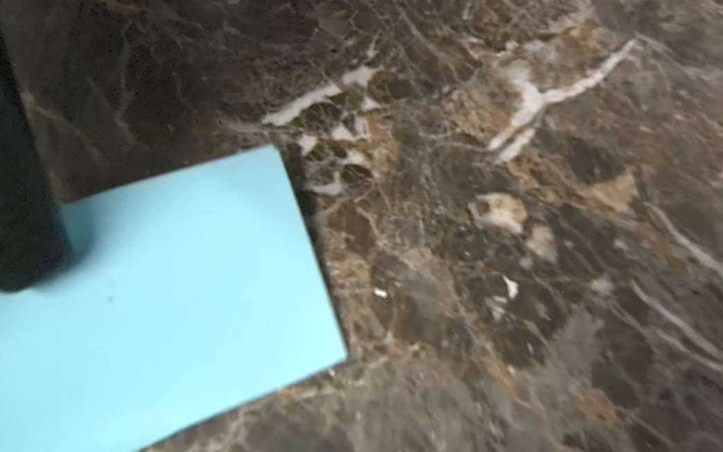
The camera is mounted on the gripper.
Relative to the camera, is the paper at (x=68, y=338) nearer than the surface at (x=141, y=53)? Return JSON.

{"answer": true}

